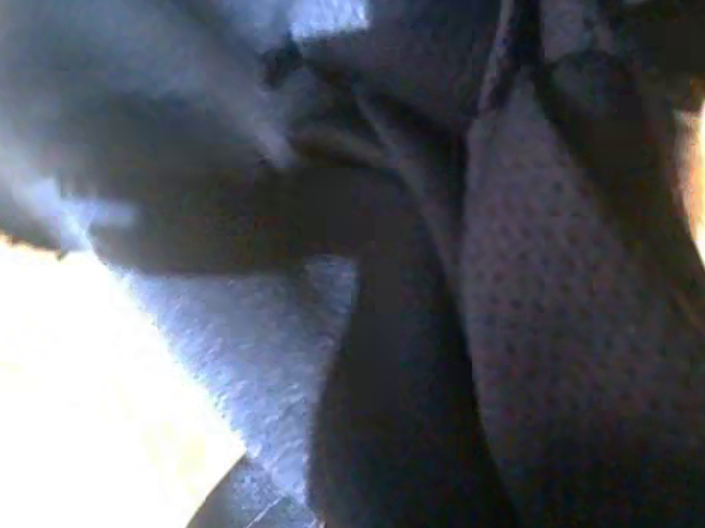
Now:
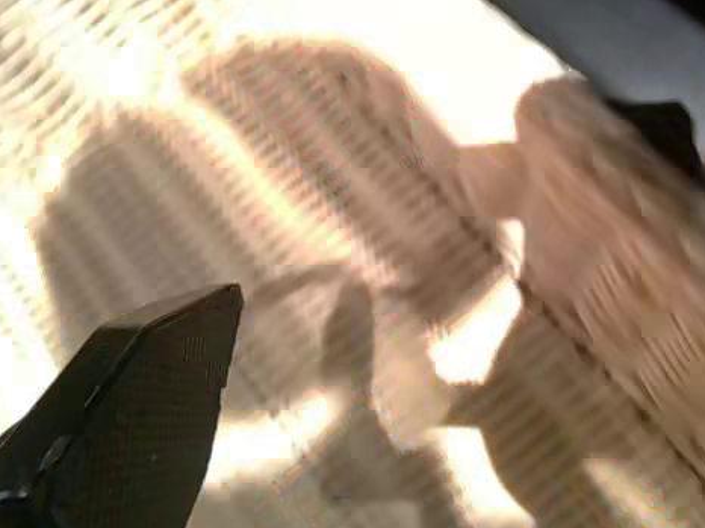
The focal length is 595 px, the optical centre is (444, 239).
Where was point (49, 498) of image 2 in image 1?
on the gripper
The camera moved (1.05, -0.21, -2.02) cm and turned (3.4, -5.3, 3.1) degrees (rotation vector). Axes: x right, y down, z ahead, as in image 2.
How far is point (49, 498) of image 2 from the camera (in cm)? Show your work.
Same point in image 1: it moves with the camera, so can't triangulate
Depth by eye ≈ 5.5 cm
